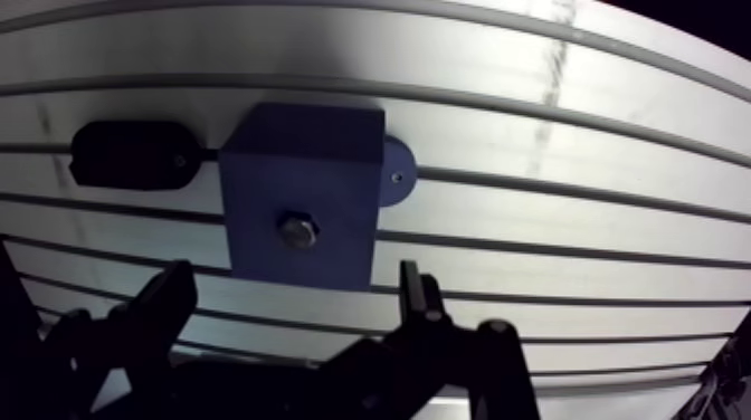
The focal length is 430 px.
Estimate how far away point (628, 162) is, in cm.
24.6
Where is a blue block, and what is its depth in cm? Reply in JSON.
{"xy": [301, 155], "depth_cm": 18.3}
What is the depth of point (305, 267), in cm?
21.5
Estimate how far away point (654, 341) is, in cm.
35.3
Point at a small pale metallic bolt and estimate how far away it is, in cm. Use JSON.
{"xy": [298, 228], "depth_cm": 19.6}
